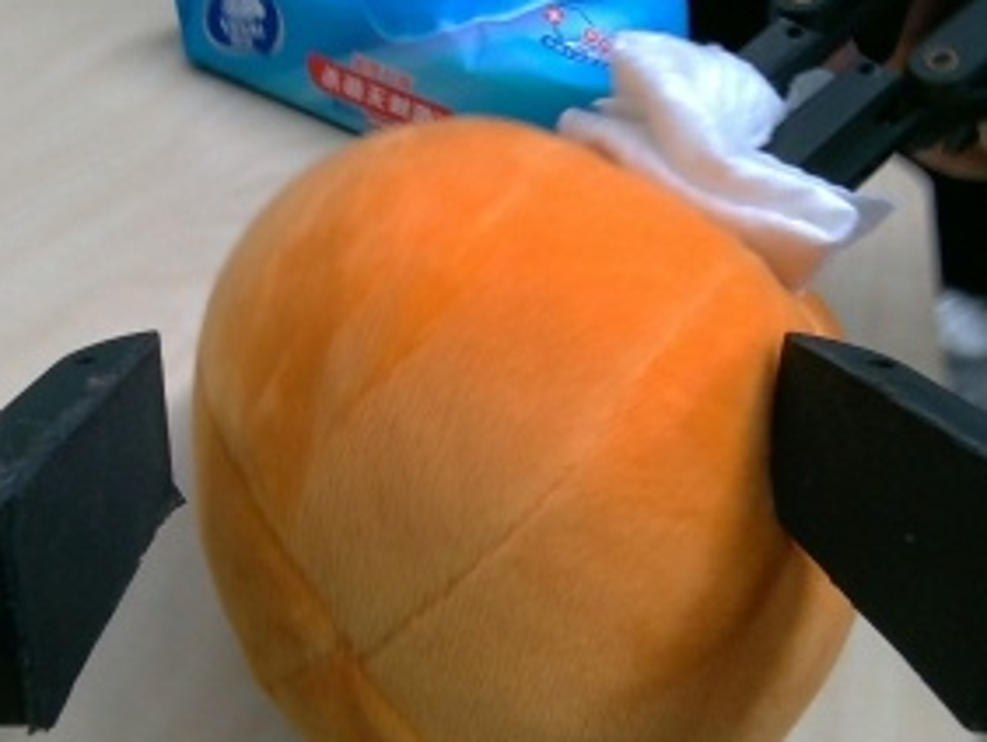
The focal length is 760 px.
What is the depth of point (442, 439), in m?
0.081
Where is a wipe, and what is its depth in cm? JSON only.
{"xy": [684, 120], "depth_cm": 12.5}
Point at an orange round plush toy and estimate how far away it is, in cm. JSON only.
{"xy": [509, 565], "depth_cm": 7.7}
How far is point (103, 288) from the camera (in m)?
0.225
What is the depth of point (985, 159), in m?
0.200
